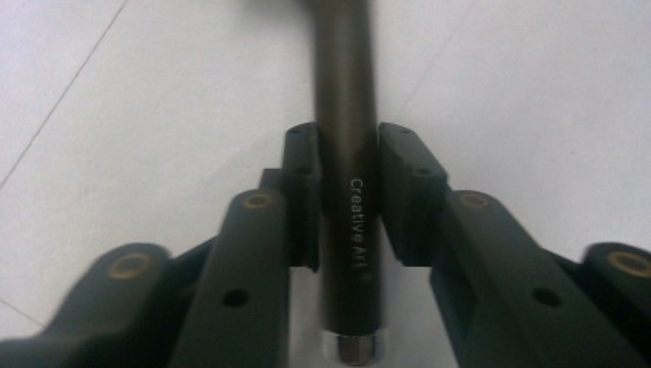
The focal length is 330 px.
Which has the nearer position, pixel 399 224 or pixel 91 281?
pixel 91 281

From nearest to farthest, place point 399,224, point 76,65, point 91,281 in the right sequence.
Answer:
point 91,281, point 399,224, point 76,65

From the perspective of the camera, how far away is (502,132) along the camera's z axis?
0.11m

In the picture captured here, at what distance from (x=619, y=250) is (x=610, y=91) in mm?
75

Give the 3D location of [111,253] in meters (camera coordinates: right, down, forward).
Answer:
(-0.041, 0.013, 0.063)

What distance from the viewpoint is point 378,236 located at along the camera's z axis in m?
0.09

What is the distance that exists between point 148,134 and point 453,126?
0.10 meters

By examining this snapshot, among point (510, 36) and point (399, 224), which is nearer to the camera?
point (399, 224)

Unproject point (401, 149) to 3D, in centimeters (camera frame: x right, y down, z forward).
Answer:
(1.9, -0.9, 8.4)

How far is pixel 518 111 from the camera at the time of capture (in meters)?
0.11

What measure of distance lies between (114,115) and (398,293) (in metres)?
0.11

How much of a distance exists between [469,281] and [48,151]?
5.00 inches

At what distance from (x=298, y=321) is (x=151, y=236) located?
5.5 cm

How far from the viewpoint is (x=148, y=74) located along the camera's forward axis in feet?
0.35

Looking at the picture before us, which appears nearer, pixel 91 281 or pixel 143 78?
pixel 91 281

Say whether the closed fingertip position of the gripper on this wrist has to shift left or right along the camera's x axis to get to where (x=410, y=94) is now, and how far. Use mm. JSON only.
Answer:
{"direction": "right", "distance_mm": 23}

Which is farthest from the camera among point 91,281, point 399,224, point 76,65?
point 76,65

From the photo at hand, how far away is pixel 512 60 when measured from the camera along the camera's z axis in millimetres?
109

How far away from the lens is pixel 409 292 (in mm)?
111

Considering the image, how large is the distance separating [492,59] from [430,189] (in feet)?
0.20

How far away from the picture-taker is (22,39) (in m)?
0.10

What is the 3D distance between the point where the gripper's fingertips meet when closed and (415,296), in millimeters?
49

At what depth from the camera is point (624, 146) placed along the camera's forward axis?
111 mm

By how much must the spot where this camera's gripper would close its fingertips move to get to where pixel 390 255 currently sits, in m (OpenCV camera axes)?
(0.017, 0.028, 0.001)

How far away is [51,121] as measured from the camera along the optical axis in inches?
4.15

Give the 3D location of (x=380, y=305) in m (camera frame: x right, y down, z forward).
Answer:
(0.015, 0.034, 0.093)

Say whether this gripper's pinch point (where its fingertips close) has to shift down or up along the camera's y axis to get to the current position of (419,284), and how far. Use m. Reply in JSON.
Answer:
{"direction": "down", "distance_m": 0.038}
